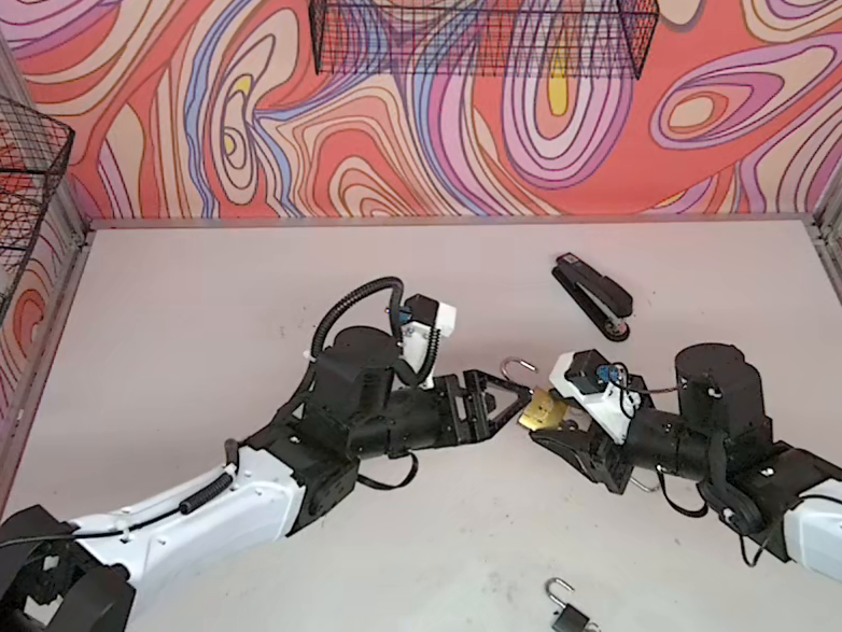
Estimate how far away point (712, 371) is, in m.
0.652
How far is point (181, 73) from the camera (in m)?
1.083
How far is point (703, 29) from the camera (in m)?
1.053
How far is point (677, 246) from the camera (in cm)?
124.1
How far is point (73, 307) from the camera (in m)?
1.134
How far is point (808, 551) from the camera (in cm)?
58.7
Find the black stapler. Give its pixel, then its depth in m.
(609, 305), 1.084 m
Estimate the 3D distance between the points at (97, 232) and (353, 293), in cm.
77.3
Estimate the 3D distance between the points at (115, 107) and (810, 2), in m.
0.952
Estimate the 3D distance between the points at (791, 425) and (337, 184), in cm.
72.9
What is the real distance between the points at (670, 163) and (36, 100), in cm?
92.6
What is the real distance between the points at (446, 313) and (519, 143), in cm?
49.3
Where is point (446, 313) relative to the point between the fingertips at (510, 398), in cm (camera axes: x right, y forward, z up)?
-6.7, -2.6, 8.7
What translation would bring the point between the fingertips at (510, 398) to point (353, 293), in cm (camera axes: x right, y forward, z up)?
-14.6, -16.9, 10.6
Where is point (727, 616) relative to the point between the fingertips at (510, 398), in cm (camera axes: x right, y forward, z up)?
25.0, 7.8, -25.2
